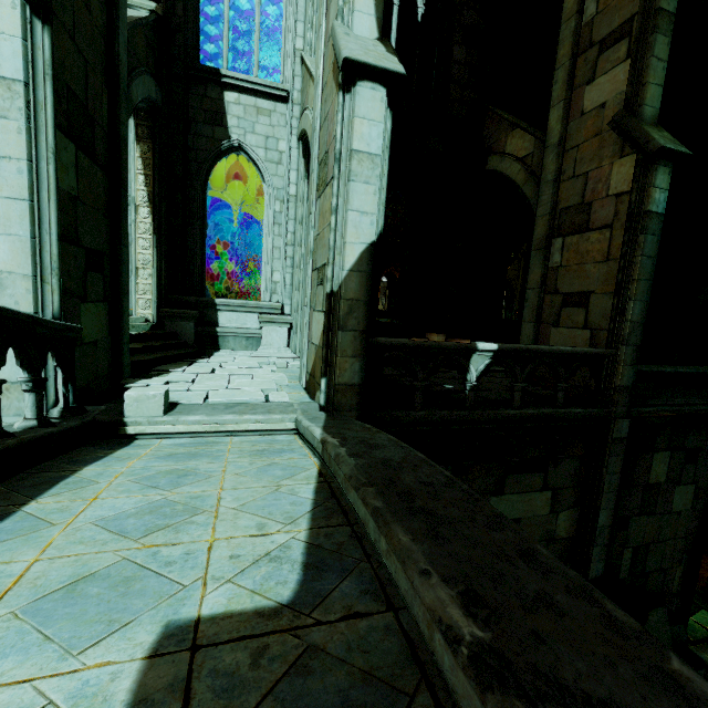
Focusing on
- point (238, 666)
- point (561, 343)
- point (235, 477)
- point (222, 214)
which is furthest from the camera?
point (222, 214)

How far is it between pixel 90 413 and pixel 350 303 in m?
3.88

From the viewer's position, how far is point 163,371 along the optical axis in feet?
24.9

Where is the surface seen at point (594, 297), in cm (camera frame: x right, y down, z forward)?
(512, -121, 753)

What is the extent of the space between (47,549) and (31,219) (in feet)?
12.9

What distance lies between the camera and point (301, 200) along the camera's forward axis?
1032 cm

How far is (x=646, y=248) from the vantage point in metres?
6.81

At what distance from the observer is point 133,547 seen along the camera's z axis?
2.12m

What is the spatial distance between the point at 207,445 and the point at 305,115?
27.1ft

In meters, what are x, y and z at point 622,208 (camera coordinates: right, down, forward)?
(5.32, -2.89, 7.02)

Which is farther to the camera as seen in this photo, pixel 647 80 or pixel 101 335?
pixel 647 80

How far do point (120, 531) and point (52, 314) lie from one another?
352 cm

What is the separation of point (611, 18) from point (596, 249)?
4779 mm

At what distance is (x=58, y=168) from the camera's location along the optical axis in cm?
441

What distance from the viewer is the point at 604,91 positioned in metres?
7.46

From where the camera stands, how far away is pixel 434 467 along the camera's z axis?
2789 mm

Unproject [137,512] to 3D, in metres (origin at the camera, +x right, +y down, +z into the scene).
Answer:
(-1.55, 1.13, 2.53)

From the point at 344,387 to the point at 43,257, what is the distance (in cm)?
417

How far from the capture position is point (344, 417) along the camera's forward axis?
17.0ft

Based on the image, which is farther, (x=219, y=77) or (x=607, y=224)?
(x=219, y=77)

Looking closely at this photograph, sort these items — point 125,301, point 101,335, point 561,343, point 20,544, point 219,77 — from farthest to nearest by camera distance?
1. point 219,77
2. point 561,343
3. point 125,301
4. point 101,335
5. point 20,544

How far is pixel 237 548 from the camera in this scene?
85.2 inches

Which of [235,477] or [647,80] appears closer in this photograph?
[235,477]
